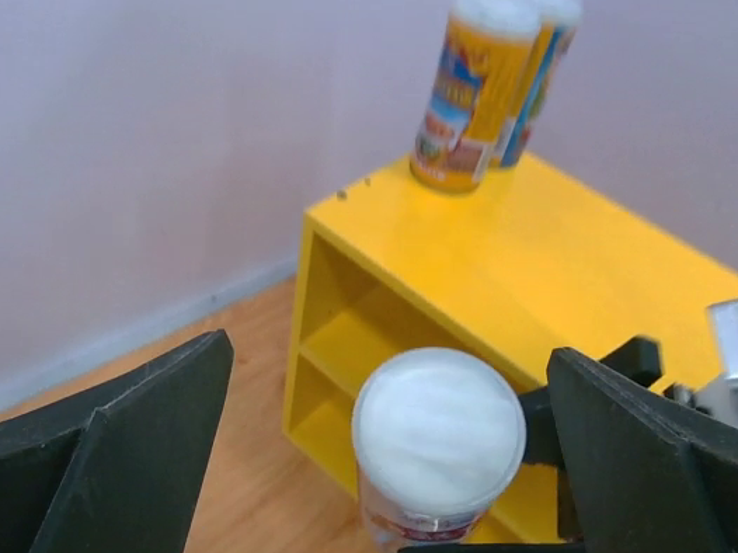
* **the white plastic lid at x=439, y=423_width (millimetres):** 65
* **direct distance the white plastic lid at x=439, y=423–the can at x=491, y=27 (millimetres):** 283
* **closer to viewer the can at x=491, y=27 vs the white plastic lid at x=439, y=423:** white plastic lid
